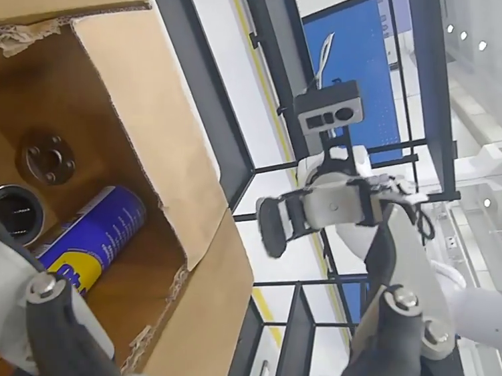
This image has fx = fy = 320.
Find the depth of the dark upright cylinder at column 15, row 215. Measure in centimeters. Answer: 26.6 centimeters.
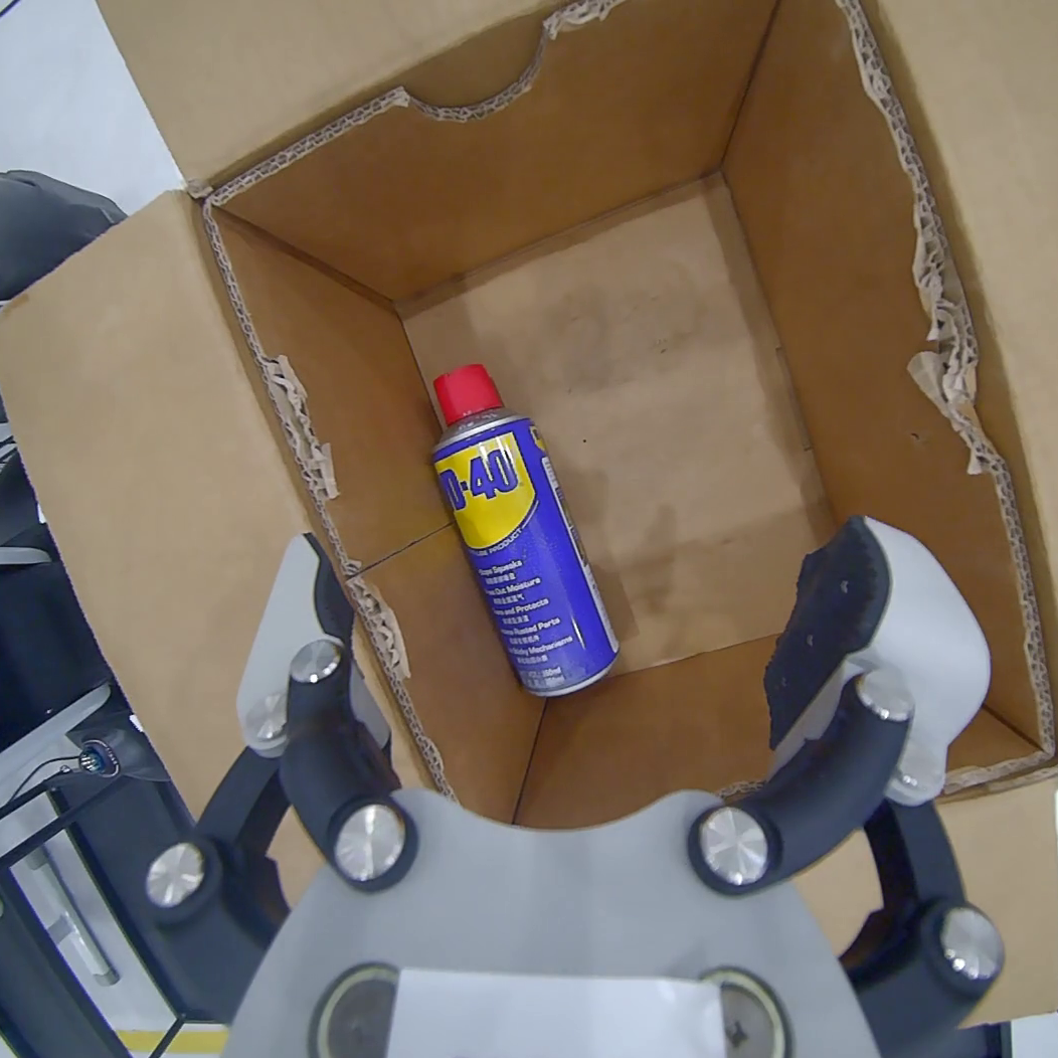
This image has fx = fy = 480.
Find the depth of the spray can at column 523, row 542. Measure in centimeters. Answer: 26.1 centimeters.
